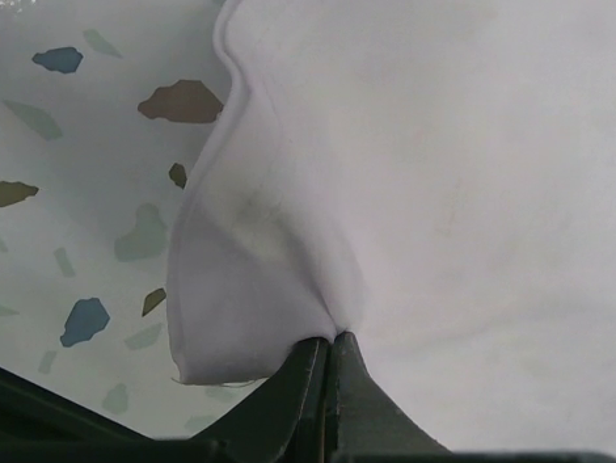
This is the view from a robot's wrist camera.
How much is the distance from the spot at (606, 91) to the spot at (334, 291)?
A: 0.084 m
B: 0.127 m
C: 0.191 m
B: 0.127 m
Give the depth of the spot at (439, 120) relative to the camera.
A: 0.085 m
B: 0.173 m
B: 0.173 m
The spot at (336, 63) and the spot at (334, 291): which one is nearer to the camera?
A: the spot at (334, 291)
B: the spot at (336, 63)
B: the spot at (336, 63)
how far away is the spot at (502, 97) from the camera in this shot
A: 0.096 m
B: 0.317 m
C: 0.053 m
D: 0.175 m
D: 0.175 m
